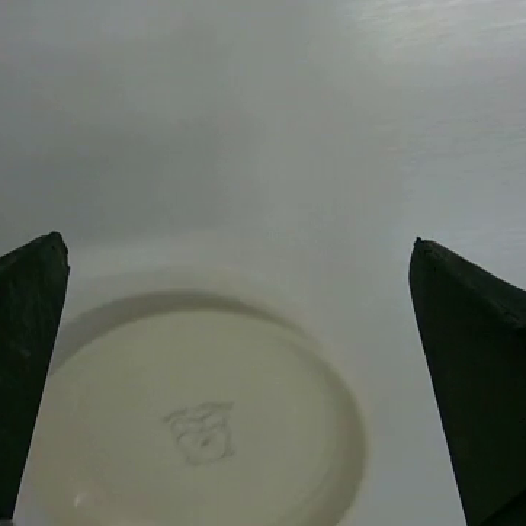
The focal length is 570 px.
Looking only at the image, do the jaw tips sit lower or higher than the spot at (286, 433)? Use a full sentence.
The jaw tips are higher in the image.

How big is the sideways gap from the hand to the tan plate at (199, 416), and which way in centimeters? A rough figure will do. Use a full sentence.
Laterally, the tan plate at (199, 416) lies away from the gripper tips by 3 cm left.

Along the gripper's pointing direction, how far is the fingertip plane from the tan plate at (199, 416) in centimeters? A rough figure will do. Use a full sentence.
The forward distance from the fingertips along the gripper's pointing direction to the tan plate at (199, 416) is 3 cm.

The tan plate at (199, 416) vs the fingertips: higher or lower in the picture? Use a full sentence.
The tan plate at (199, 416) is lower in the picture.

